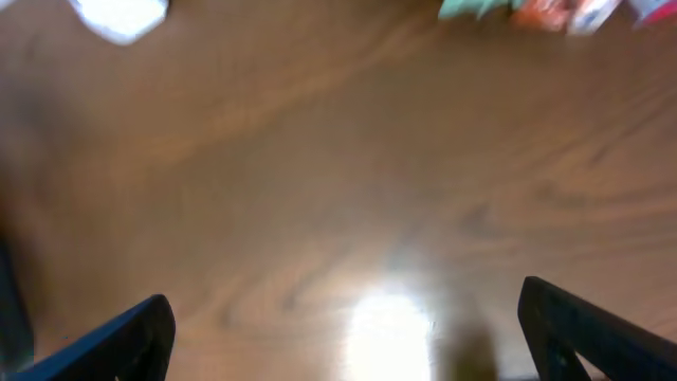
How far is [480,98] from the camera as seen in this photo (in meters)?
0.357

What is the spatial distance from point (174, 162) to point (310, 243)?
219 millimetres

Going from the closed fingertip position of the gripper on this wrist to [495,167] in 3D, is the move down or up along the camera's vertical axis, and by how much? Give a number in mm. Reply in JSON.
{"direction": "up", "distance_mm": 57}

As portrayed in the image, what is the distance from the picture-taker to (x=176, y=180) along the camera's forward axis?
46.0cm

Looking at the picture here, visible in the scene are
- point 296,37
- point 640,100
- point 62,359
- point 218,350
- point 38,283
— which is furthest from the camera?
point 38,283

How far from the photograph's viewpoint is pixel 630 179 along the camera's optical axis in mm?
322

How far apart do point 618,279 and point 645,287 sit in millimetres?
22

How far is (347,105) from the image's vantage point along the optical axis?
1.298 ft

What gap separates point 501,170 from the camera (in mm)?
352

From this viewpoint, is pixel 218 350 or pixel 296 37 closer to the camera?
pixel 296 37

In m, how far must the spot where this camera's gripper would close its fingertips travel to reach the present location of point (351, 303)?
0.317

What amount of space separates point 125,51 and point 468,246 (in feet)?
1.703

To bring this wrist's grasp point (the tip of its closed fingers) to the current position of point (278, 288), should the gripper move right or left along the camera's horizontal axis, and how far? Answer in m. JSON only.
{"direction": "left", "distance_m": 0.069}

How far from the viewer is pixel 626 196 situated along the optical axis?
32.3 cm

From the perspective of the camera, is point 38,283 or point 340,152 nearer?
point 340,152

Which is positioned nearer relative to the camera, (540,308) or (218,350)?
(540,308)

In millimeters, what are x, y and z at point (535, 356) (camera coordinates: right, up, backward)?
(51, -43, -87)

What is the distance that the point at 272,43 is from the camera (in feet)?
1.378

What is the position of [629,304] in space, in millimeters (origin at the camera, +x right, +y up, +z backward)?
(279, -109, -322)

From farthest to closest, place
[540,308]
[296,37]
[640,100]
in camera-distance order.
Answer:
[296,37], [640,100], [540,308]

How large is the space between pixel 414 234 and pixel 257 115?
236 millimetres

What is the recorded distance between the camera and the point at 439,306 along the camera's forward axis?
369 mm

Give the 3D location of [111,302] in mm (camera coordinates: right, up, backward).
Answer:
(-325, -164, -493)

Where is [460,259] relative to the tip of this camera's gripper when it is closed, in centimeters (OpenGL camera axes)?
(13.3, -4.0, -26.8)

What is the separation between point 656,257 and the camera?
1.040ft

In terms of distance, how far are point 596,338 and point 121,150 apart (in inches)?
21.82

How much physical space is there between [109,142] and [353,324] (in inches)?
16.63
